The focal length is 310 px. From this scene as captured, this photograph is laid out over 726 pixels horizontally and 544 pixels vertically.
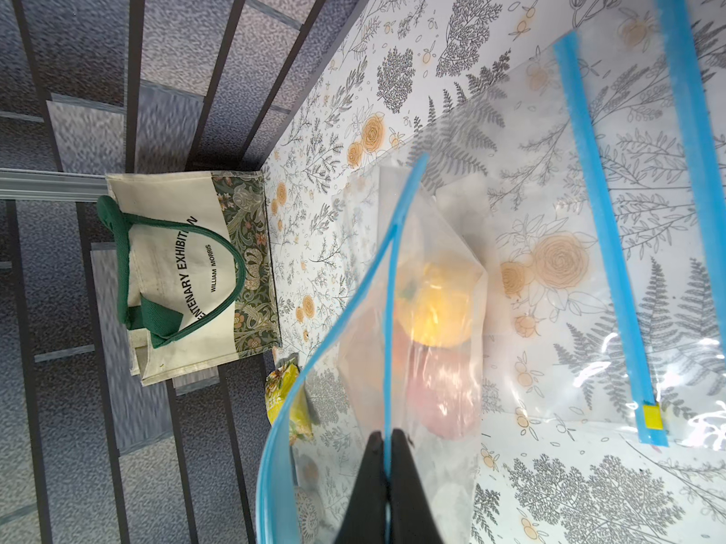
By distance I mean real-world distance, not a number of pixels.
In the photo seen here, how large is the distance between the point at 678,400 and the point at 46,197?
0.899 metres

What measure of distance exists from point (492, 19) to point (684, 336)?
26.4cm

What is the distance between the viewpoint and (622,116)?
19.0 centimetres

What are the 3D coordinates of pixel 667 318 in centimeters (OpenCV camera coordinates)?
(19.4, 2.8, 18.0)

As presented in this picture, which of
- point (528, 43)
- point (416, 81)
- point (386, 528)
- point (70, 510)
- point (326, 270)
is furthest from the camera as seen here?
point (70, 510)

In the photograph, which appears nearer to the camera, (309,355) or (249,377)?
(309,355)

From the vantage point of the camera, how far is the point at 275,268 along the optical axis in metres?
0.635

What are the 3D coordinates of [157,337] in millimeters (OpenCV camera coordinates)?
(-310, 93, 484)

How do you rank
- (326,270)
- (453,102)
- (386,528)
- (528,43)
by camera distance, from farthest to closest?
(326,270) → (453,102) → (528,43) → (386,528)

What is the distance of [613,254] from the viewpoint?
7.85 inches

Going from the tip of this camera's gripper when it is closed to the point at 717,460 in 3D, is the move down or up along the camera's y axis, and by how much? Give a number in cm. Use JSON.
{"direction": "down", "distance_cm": 5.5}

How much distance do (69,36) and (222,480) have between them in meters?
0.706

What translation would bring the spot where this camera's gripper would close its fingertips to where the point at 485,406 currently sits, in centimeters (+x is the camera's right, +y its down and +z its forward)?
(11.2, 7.0, 19.3)

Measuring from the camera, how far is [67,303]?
0.579 m

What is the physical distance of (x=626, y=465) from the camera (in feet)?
0.667

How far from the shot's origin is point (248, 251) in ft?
2.019

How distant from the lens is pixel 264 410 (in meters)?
0.717

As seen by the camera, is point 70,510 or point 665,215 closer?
point 665,215

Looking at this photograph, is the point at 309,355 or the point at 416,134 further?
the point at 309,355

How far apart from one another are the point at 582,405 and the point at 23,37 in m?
0.670

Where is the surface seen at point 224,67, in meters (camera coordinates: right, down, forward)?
(-0.201, -0.279, 0.463)

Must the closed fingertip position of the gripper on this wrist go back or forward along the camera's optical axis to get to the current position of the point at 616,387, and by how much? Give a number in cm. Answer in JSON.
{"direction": "forward", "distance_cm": 10.9}

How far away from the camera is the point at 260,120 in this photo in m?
0.577

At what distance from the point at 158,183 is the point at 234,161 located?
0.173 m

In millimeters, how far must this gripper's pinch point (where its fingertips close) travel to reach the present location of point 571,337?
201

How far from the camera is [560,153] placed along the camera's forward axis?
22.0cm

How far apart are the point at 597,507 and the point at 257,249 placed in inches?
23.78
